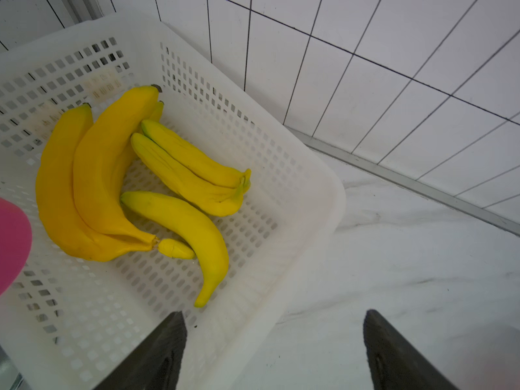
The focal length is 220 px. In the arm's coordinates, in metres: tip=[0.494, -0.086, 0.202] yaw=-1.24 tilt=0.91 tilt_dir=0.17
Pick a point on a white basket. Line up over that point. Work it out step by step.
White basket: pixel (78, 310)
Spot straight below the gripper: (241, 310)
Error right in the image ≈ -0.135 m
Error up in the image ≈ 0.001 m
Image right, in the arm's axes = (cos(yaw), sin(yaw)) = (cos(-1.24), sin(-1.24)) = (0.325, -0.946)
Image up, in the arm's axes = (-sin(yaw), cos(yaw)) = (0.946, 0.325)
Move = error right × image right + error up × image up = -0.135 × (0.325, -0.946) + 0.001 × (0.946, 0.325) = (-0.043, 0.128) m
New position = tip + move = (0.494, -0.086) + (-0.043, 0.128) = (0.451, 0.042) m
Distance to move = √((-0.043)² + 0.128²) = 0.135 m
Lined up to begin with (within 0.02 m)? 0.135 ≥ 0.02, so no
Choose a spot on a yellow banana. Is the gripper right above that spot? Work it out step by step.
Yellow banana: pixel (78, 240)
Spot straight below the gripper: (241, 310)
Error right in the image ≈ -0.159 m
Error up in the image ≈ 0.059 m
Image right, in the arm's axes = (cos(yaw), sin(yaw)) = (cos(-1.24), sin(-1.24)) = (0.325, -0.946)
Image up, in the arm's axes = (-sin(yaw), cos(yaw)) = (0.946, 0.325)
Move = error right × image right + error up × image up = -0.159 × (0.325, -0.946) + 0.059 × (0.946, 0.325) = (0.004, 0.170) m
New position = tip + move = (0.494, -0.086) + (0.004, 0.170) = (0.498, 0.084) m
Distance to move = √(0.004² + 0.170²) = 0.170 m
Lined up (within 0.02 m)? 0.170 ≥ 0.02, so no
